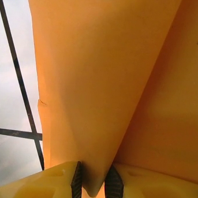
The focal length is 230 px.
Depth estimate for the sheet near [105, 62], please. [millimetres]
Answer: It's roughly 71 mm from the lens.
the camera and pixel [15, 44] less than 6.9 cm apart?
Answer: no
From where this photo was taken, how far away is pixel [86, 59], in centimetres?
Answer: Somewhere near 7.4 cm.
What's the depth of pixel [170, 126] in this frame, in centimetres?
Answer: Around 7.0 cm.
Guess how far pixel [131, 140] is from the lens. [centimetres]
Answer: Maybe 7.9 cm.
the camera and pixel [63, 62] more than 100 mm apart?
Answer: no
